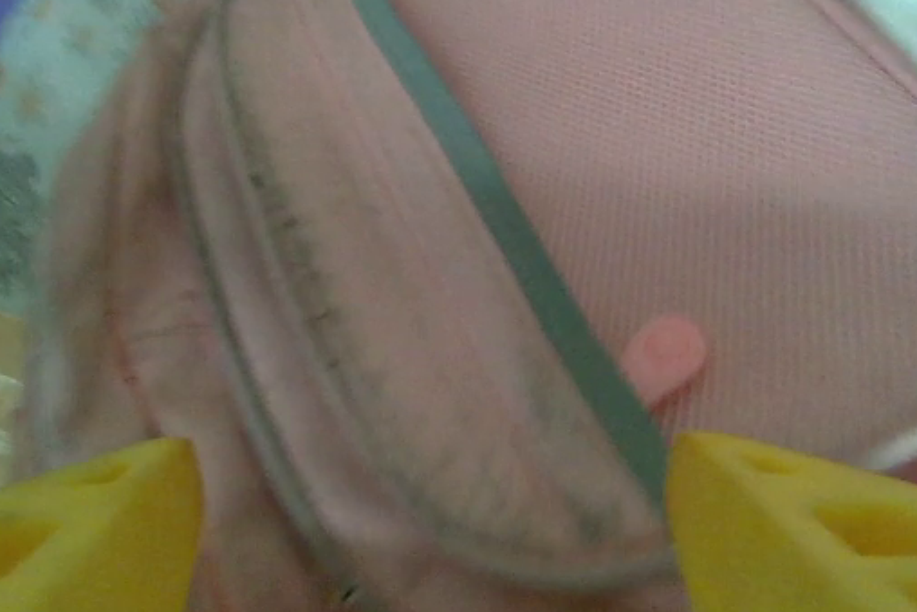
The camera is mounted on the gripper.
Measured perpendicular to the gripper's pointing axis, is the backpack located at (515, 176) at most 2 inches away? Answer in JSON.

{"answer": true}

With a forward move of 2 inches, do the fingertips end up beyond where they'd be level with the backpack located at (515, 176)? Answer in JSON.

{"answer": false}

